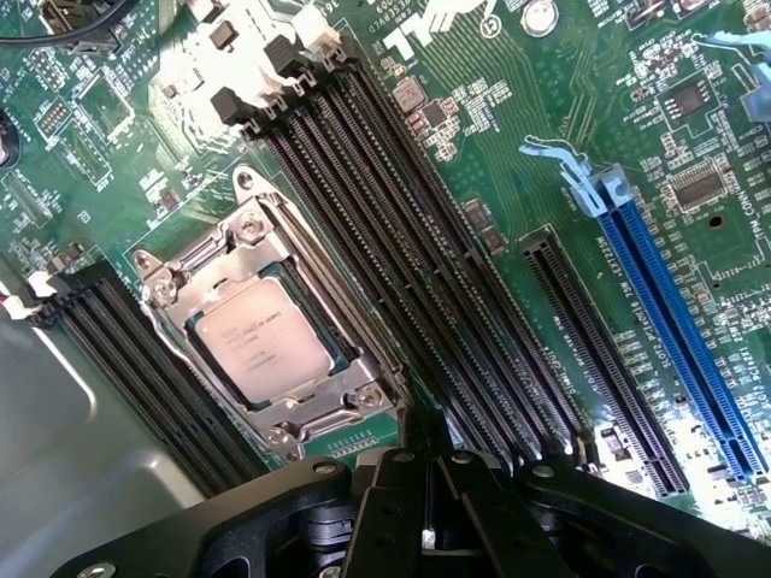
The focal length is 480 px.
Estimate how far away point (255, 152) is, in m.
0.15
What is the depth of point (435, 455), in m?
0.12
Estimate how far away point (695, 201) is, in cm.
11.8
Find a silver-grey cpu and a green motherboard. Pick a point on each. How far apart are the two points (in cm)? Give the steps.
Silver-grey cpu: pixel (268, 341), depth: about 16.3 cm
Green motherboard: pixel (506, 134), depth: about 12.4 cm
Offset in the image plane: about 9.3 cm
Depth offset = 16.3 - 12.4 = 3.9 cm
Straight-line distance = sqrt(offset in the image plane^2 + depth offset^2) = sqrt(9.3^2 + 3.9^2) = 10.1 cm
